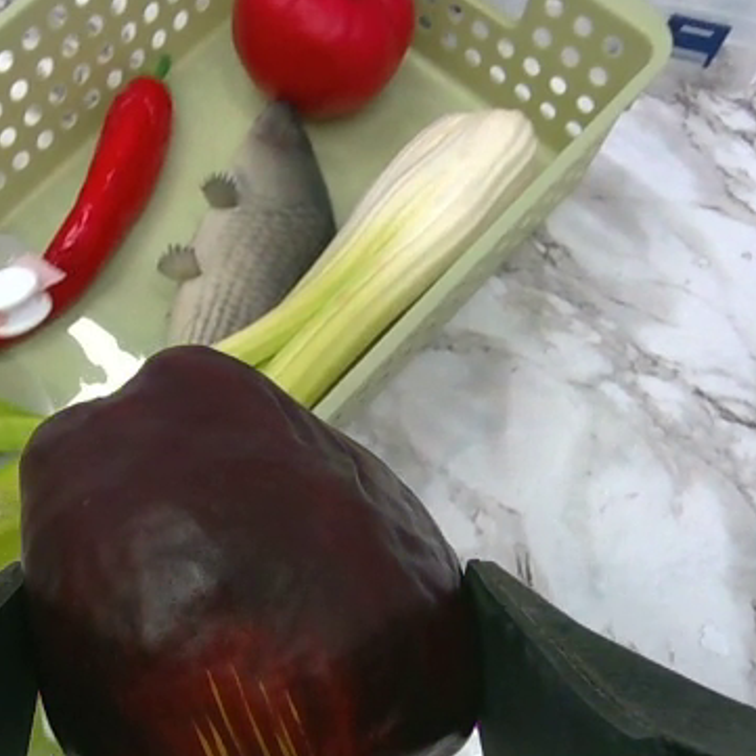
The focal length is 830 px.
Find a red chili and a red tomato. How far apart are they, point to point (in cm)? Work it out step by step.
Red chili: at (128, 156), depth ≈ 36.5 cm
Red tomato: at (323, 34), depth ≈ 33.8 cm
Difference across the image ≈ 9.5 cm
Depth difference = 36.5 − 33.8 = 2.7 cm
Distance = √(difference across the image² + depth difference²) = √(9.5² + 2.7²) = 9.9 cm
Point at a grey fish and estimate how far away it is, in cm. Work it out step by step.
Position in the image: (269, 223)
Edges: (167, 335), (315, 152)
Size in pixels = √((315 − 167)² + (335 − 152)²) = 235 px
Physical size ≈ 10.2 cm
Depth = focal length × physical size ÷ size in pixels = 830 × 10.2 ÷ 235 = 36.0 cm
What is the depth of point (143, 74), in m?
0.395
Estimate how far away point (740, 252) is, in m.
0.376
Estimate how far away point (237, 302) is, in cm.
33.4
